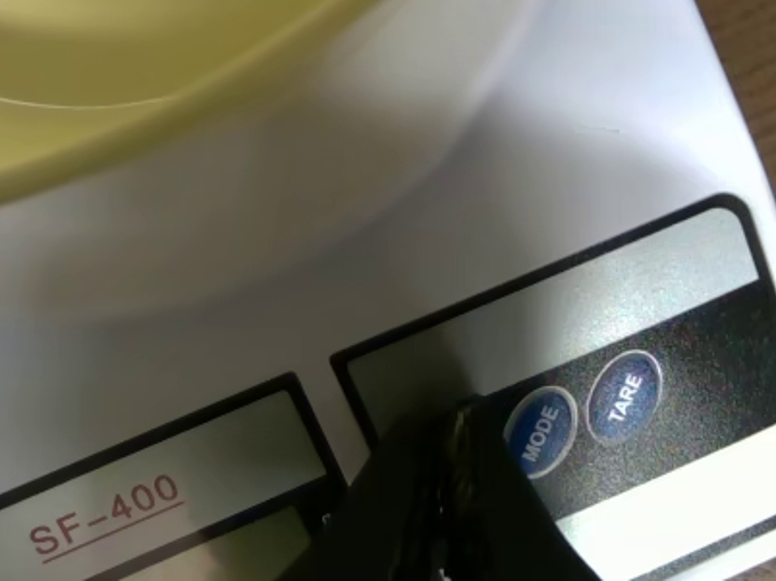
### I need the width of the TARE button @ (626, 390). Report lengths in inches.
0.6in

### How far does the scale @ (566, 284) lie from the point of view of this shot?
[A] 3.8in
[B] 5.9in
A

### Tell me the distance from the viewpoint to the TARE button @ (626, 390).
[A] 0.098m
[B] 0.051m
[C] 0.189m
A

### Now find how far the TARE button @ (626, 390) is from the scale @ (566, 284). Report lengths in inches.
0.8in

